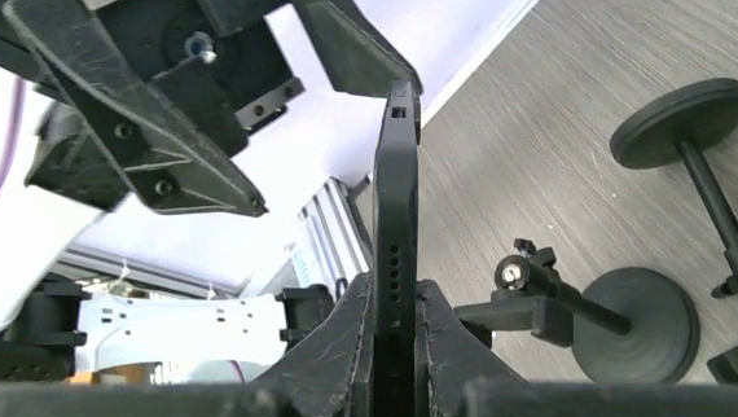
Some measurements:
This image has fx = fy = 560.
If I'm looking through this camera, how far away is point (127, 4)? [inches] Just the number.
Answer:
10.4
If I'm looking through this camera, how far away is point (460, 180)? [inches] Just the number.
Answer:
27.6
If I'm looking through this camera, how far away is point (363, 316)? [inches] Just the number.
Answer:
4.2
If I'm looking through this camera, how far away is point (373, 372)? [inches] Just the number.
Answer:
3.2
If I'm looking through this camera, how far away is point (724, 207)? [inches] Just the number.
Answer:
16.3
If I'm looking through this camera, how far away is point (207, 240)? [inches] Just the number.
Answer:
36.1
